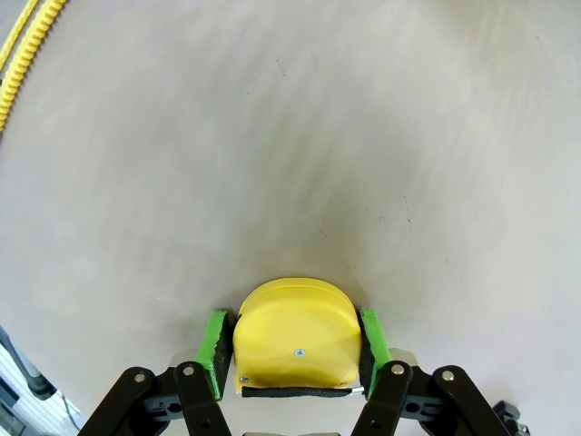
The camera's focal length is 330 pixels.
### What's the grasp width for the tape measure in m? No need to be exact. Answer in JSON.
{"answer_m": 0.05}

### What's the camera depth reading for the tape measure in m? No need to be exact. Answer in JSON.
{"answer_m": 0.12}

